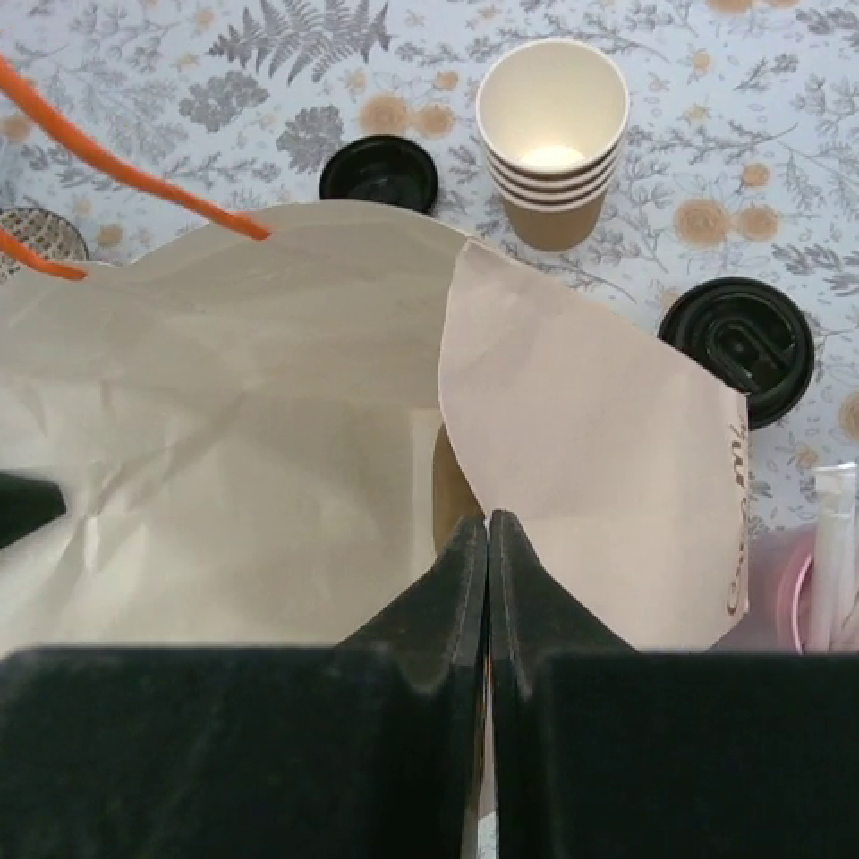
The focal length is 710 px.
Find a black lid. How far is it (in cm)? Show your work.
Pixel: (732, 323)
Edge pixels: (695, 288), (801, 395)
Apparent size = √((801 − 695)² + (395 − 288)²) = 151 px
True size ≈ 8.4 cm
Depth = focal length × true size ÷ apparent size = 710 × 8.4 ÷ 151 = 39.5 cm
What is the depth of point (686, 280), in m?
0.507
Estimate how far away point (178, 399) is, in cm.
26.1
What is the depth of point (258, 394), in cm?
27.4
